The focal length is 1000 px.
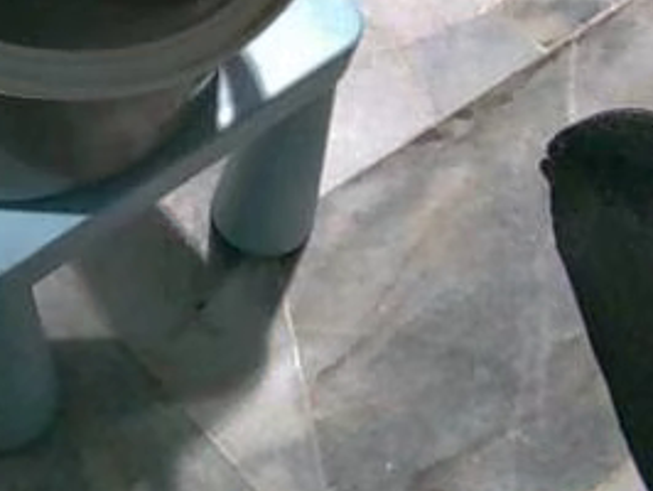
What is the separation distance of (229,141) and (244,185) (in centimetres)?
18.3

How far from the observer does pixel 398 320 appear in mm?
815

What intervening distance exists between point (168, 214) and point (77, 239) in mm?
291

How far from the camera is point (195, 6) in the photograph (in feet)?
1.13

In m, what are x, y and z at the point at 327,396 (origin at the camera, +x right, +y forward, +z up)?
(-0.002, 0.777, -0.111)

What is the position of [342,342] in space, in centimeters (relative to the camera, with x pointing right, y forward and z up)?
(1.0, 79.7, -7.3)

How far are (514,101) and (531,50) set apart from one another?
62mm

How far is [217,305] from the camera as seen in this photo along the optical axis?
782 millimetres

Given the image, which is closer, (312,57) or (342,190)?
(312,57)

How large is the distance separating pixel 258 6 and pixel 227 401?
17.32 inches

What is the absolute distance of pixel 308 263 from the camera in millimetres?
813

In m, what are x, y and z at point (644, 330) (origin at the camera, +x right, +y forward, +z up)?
(0.026, 0.092, -0.007)

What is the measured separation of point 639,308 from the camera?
0.303 ft

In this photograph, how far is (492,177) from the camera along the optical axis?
2.912 feet

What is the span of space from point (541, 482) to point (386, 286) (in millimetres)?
179

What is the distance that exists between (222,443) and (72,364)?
123 mm

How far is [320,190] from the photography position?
0.76 metres

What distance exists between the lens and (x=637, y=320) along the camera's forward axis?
0.09 m

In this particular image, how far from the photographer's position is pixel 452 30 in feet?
3.08
